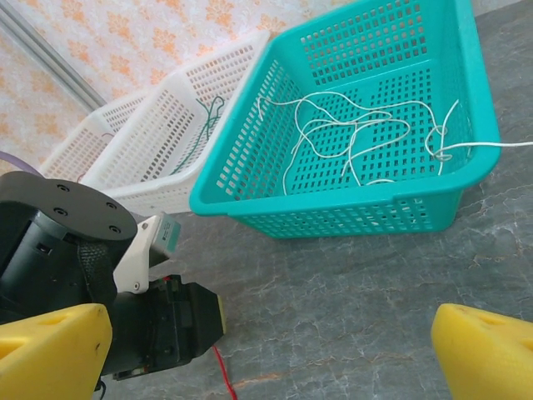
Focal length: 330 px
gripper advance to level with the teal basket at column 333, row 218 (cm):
18.5
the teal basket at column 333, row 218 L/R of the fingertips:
right
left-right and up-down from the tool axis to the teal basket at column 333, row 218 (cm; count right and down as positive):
[5.6, 7.2]
